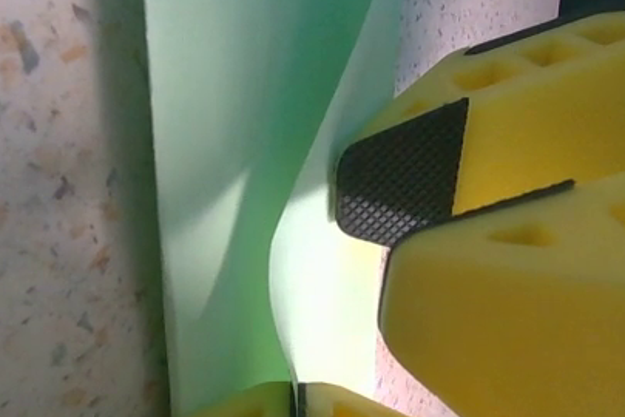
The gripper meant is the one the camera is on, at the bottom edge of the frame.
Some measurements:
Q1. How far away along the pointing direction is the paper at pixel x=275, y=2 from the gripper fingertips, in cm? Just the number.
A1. 2.6

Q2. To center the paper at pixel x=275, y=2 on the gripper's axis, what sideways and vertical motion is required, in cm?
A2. left by 0.4, up by 5.8

